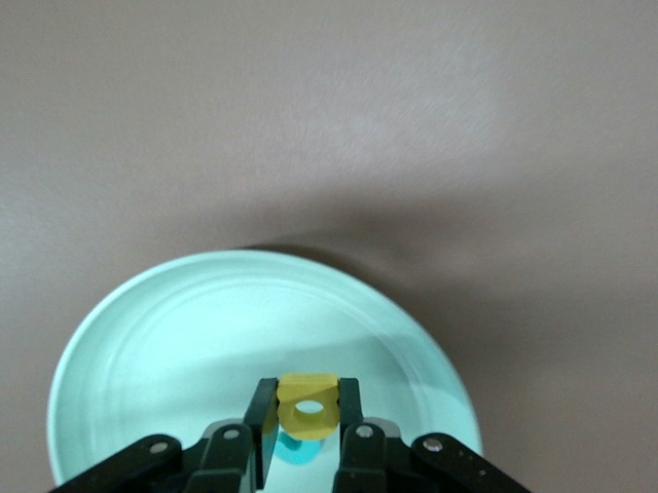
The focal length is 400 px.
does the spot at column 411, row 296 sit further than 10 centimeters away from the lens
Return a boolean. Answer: true
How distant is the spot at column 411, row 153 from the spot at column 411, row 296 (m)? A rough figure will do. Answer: about 0.06 meters
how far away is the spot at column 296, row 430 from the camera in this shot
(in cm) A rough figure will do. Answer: about 15 centimeters
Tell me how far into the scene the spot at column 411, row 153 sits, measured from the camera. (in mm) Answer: about 172 millimeters
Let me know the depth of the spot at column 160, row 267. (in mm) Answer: about 165 millimeters
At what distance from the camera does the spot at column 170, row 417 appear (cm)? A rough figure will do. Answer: about 20 centimeters
